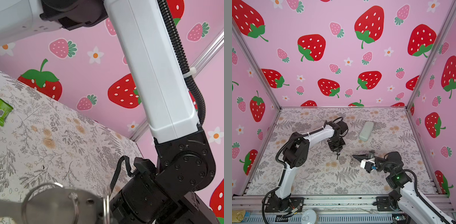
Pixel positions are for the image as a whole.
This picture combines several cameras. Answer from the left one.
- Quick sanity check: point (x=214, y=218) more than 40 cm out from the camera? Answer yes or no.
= No.
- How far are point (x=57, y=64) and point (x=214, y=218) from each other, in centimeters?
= 65.9
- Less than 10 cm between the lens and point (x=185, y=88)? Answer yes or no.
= No.
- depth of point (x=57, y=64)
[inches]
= 29.0
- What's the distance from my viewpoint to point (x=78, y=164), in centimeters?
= 53.7
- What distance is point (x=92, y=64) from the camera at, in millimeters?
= 775
